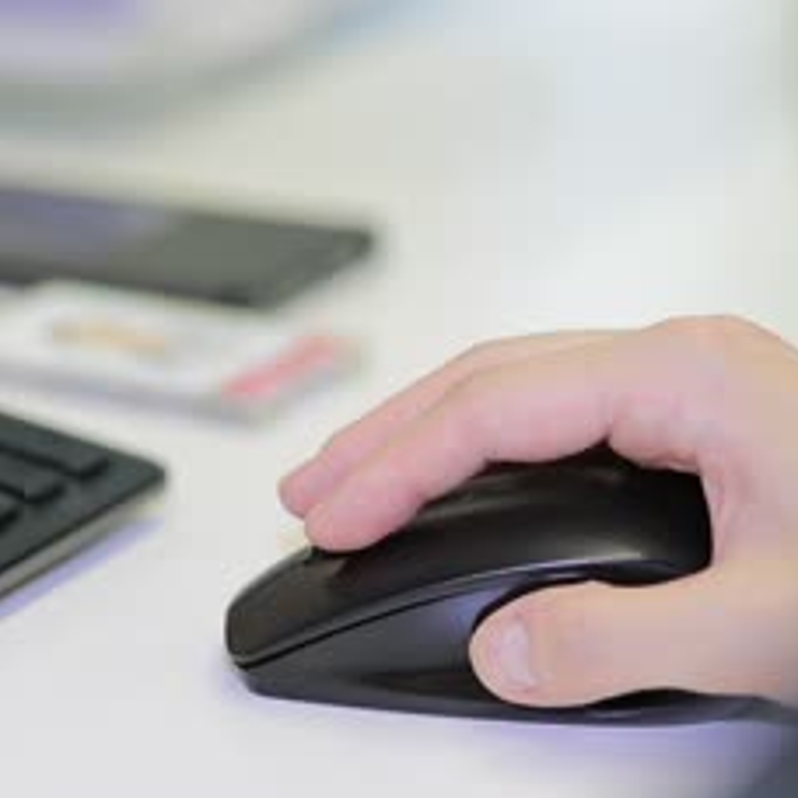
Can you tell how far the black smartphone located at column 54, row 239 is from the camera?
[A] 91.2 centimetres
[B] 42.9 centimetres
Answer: [A]
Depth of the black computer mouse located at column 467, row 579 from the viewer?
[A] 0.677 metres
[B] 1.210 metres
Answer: [A]
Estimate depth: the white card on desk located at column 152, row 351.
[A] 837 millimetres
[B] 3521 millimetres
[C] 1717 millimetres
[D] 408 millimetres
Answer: [A]
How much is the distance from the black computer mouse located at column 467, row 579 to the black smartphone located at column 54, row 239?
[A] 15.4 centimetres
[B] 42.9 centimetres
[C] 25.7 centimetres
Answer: [C]
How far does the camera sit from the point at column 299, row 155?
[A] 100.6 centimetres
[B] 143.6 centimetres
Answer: [A]
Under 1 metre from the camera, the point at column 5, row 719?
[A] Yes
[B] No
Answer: [A]
